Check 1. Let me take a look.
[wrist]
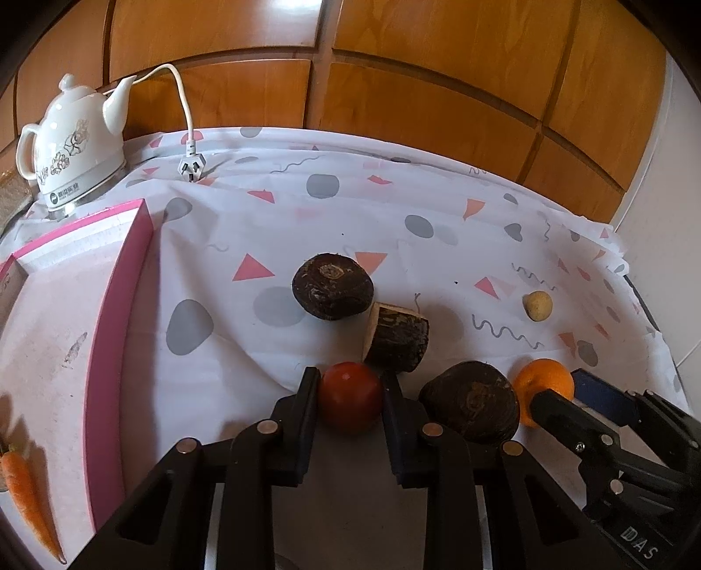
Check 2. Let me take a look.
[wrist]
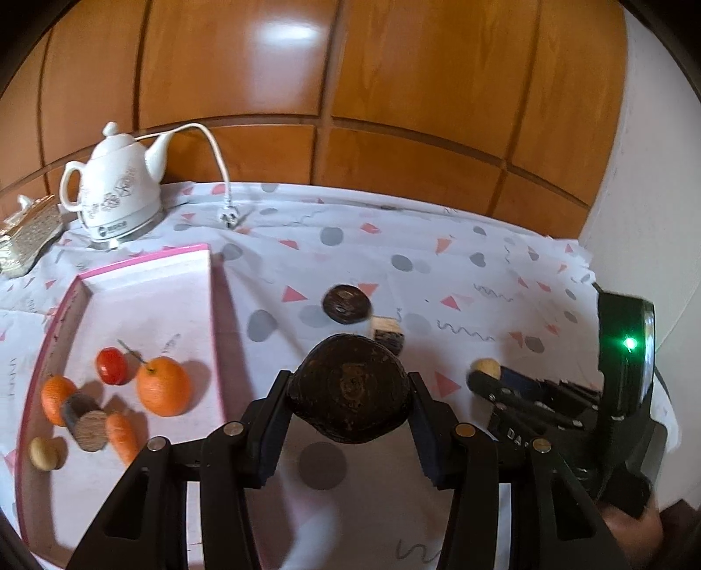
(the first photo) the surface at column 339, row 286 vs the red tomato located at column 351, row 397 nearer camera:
The red tomato located at column 351, row 397.
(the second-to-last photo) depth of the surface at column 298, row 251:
19 cm.
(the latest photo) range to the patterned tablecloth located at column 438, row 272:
36 cm.
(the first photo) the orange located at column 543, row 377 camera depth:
11 cm.
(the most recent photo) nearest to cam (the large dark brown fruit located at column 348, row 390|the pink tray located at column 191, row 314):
The large dark brown fruit.
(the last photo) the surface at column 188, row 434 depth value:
14 cm.
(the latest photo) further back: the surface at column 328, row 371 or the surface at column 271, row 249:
The surface at column 271, row 249.
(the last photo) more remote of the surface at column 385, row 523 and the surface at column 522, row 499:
The surface at column 385, row 523.
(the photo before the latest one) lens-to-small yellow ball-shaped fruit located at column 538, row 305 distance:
18 cm.
